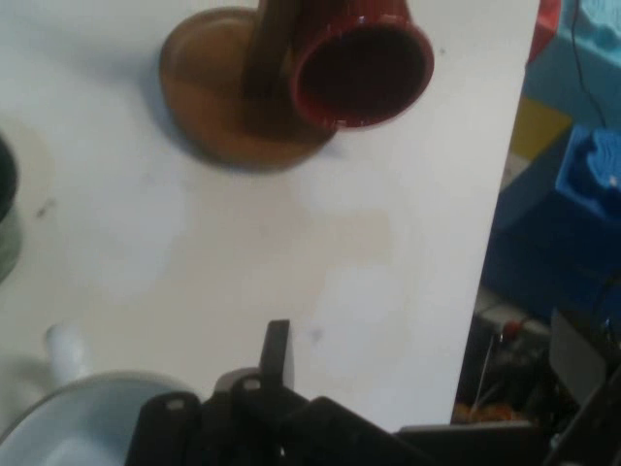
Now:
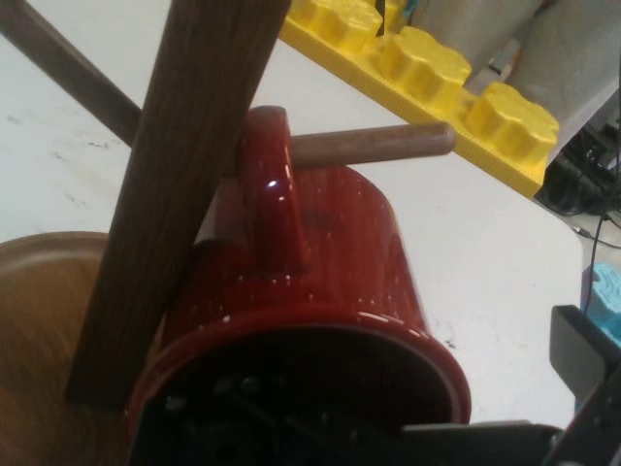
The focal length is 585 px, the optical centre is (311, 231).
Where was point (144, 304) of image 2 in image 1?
[280, 36]
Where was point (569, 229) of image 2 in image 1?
out of view
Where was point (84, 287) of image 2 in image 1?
[229, 42]
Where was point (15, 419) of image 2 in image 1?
[222, 106]
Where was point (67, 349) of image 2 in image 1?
[232, 74]
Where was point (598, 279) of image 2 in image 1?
[586, 0]
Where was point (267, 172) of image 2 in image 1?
out of view
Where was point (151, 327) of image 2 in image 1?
[283, 48]
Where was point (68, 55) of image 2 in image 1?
out of view
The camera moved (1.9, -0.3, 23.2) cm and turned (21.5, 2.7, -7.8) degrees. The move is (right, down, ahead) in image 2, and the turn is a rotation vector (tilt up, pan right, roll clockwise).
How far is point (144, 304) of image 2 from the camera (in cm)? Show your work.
Same point in image 1: (280, 36)
Lens distortion: small
With the camera's turn undone = (280, 36) rotated by (-21.5, -2.7, 7.8) degrees = (265, 257)
Shift in x = 265 - 144 = 121 px
Pixels from centre = 265 - 311 = -46 px
Depth = (focal length * move right - pixels from centre * move ahead) / shift = (585 * 1.9 - (-46) * 23.2) / 121 = (1111.5 - (-1067.2)) / 121 = 2178.7 / 121 = 18.0 cm
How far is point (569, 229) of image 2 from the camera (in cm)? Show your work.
Same point in image 1: out of view, so can't triangulate
Estimated depth ~ 53.2 cm
